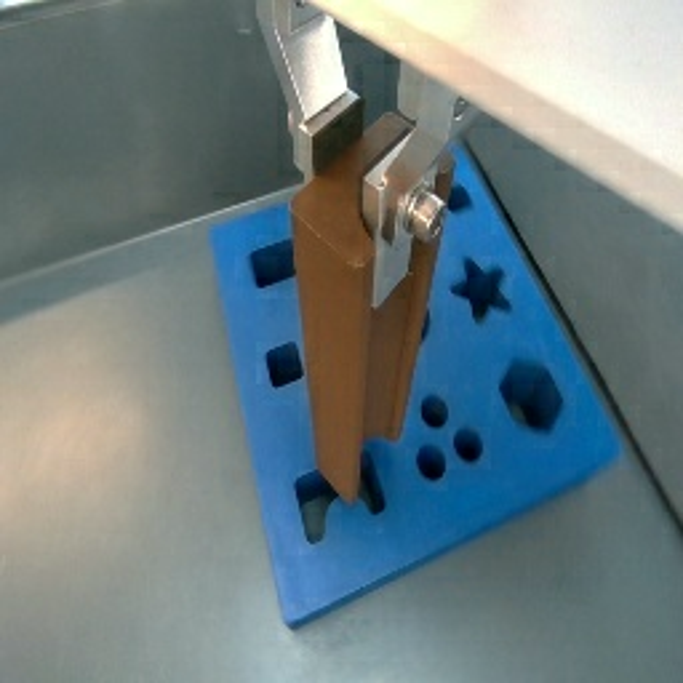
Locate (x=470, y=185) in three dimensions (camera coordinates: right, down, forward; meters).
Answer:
(0.118, -0.101, 0.358)

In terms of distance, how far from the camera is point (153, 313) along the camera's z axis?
1.192ft

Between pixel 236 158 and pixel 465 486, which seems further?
pixel 236 158

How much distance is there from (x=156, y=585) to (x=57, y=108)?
27.6 cm

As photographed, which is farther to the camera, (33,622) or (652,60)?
(33,622)

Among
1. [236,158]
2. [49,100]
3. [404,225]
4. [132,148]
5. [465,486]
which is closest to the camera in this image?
[404,225]

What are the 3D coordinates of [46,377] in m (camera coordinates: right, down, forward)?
(-0.236, 0.022, 0.339)

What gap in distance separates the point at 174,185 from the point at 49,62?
0.366 ft

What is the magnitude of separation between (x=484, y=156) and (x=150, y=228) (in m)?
0.337

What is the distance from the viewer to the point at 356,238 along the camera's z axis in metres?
0.122

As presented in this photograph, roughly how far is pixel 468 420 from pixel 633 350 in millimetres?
152

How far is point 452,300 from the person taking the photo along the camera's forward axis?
311 millimetres

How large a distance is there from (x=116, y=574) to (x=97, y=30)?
0.290m

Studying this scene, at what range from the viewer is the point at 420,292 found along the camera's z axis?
0.164 m

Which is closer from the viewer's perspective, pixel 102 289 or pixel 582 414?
pixel 582 414

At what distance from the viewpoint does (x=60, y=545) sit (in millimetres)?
289

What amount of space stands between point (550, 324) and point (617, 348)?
0.071m

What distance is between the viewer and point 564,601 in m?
0.279

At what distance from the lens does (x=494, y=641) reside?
26.9 centimetres

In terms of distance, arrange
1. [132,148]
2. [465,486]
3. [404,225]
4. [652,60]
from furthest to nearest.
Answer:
[132,148] → [465,486] → [404,225] → [652,60]

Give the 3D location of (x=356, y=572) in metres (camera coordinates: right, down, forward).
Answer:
(0.013, 0.100, 0.239)

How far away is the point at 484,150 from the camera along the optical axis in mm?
426

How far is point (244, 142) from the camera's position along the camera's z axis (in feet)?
1.256
